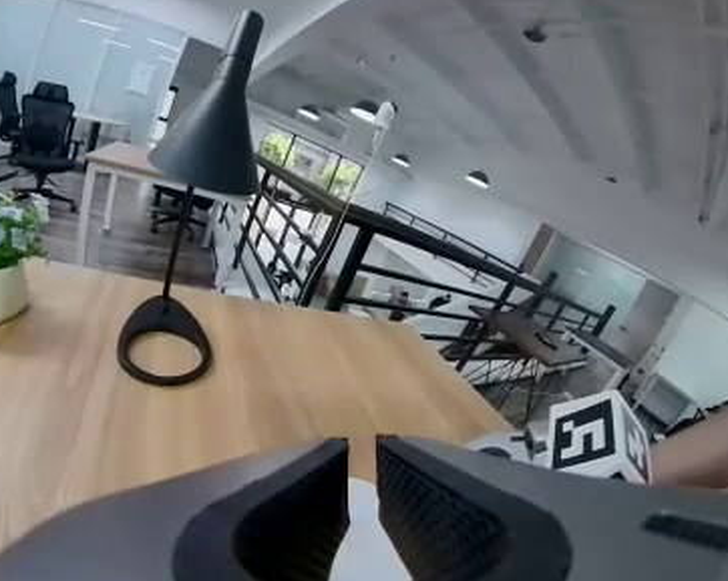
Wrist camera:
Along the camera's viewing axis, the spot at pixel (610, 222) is 428.7 centimetres out.
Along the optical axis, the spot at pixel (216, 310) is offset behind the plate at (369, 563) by 31.9 centimetres.
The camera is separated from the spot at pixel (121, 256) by 190.5 centimetres.
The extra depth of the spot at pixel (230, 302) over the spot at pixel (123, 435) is 36.3 centimetres.
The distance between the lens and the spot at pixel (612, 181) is 410.3 centimetres.
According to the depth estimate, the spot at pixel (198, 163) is 28.7 centimetres from the camera.
